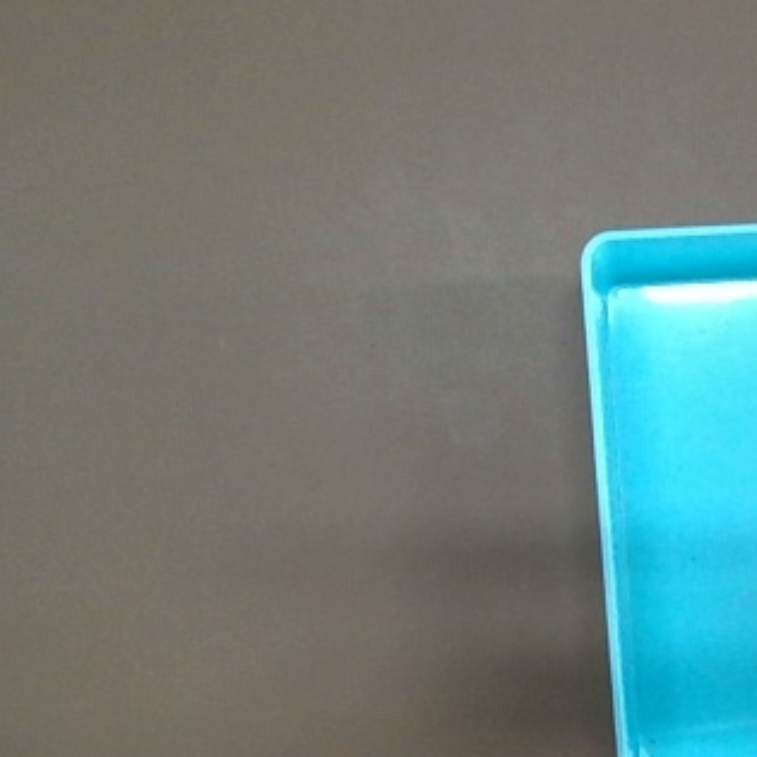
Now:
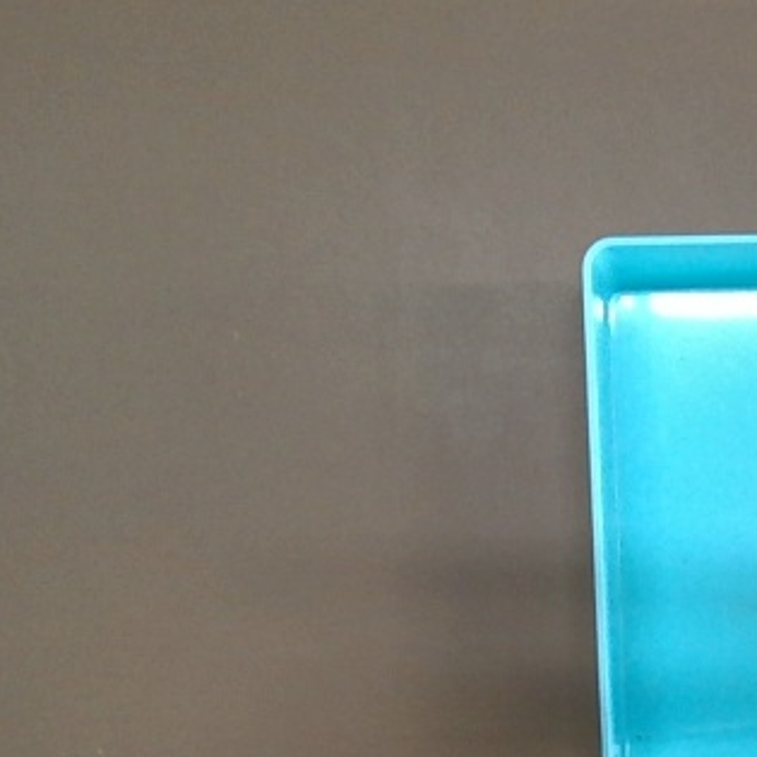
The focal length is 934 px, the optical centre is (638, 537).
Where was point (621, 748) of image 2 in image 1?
[635, 752]
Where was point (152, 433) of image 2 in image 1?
[140, 447]
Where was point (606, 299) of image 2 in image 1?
[605, 293]
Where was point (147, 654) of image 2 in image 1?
[145, 674]
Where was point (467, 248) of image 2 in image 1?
[459, 245]
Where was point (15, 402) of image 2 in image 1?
out of view
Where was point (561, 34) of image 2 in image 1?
[548, 20]
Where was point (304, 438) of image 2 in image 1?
[297, 447]
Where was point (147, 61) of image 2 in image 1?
[120, 61]
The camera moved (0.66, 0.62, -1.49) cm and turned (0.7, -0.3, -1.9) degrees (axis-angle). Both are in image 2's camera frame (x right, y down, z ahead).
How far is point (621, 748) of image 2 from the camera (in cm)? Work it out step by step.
Same point in image 1: (635, 752)
Lens distortion: small
Corrected for the turn = (635, 752) rotated by (-0.7, 0.3, 1.9) degrees = (633, 764)
Shift in y = 764 − 748 = 16 px
Pixels from centre = 764 − 537 = 227 px
Depth = (focal length × move down − pixels from centre × move ahead) ÷ shift = (934 × 0.62 − 227 × (-1.49)) ÷ 16 = (579.08 − (-338.23)) ÷ 16 = 917.31 ÷ 16 = 57.3 cm
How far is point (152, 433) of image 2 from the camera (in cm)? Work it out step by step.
Same point in image 1: (140, 447)
Lens distortion: small
Corrected for the turn = (140, 447) rotated by (-0.7, 0.3, 1.9) degrees = (150, 442)
Shift in y = 442 − 433 = 9 px, too small to triangulate
Depth ≈ 54.6 cm
